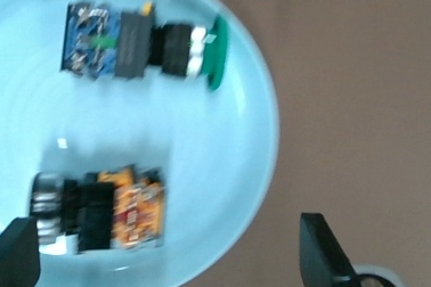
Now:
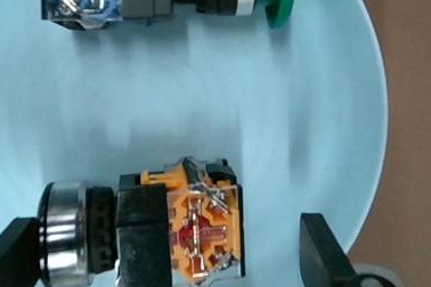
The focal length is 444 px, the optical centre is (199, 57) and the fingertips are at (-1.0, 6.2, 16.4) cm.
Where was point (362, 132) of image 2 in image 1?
[258, 162]
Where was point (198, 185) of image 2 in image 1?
[138, 185]
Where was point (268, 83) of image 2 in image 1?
[199, 122]
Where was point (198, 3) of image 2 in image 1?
[163, 67]
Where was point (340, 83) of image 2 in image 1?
[248, 129]
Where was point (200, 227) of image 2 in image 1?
[136, 212]
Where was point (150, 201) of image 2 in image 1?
[103, 193]
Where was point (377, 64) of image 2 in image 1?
[274, 121]
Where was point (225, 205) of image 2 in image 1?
[155, 199]
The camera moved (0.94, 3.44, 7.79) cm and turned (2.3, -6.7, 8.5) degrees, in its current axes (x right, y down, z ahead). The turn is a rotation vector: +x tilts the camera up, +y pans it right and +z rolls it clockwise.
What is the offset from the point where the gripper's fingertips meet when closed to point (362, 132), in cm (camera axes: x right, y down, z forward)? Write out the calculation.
In image 1: (258, 162)
Lens distortion: small
With the camera's turn undone = (258, 162) rotated by (-2.3, 6.7, -8.5) degrees = (330, 170)
Shift in y = 170 - 132 = 38 px
Pixels from centre = 170 - 57 = 113 px
Depth = (focal length * move down - pixels from centre * move ahead) / shift = (444 * 3.44 - 113 * 7.79) / 38 = (1527.36 - 880.27) / 38 = 647.09 / 38 = 17.0 cm
Right of the camera = (x - centre x) * depth / focal length = (362 - 199) * 17.0 / 444 = 6.2 cm
Down from the camera = (y - centre y) * depth / focal length = (132 - 57) * 17.0 / 444 = 2.9 cm
From the fingertips = (right, down, depth) - fingertips = (6.2, 2.9, 17.0) - (-1.0, 6.2, 16.4) = (7.2, -3.3, 0.6) cm
Between the fingers? no
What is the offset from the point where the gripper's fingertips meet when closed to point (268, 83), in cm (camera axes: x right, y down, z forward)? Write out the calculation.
In image 1: (199, 122)
Lens distortion: small
With the camera's turn undone = (199, 122) rotated by (-2.3, 6.7, -8.5) degrees = (262, 136)
Shift in y = 136 - 83 = 53 px
Pixels from centre = 136 - 57 = 79 px
Depth = (focal length * move down - pixels from centre * move ahead) / shift = (444 * 3.44 - 79 * 7.79) / 53 = (1527.36 - 615.41) / 53 = 911.95 / 53 = 17.2 cm
Right of the camera = (x - centre x) * depth / focal length = (268 - 199) * 17.2 / 444 = 2.7 cm
Down from the camera = (y - centre y) * depth / focal length = (83 - 57) * 17.2 / 444 = 1.0 cm
From the fingertips = (right, down, depth) - fingertips = (2.7, 1.0, 17.2) - (-1.0, 6.2, 16.4) = (3.7, -5.2, 0.8) cm
Between the fingers? no
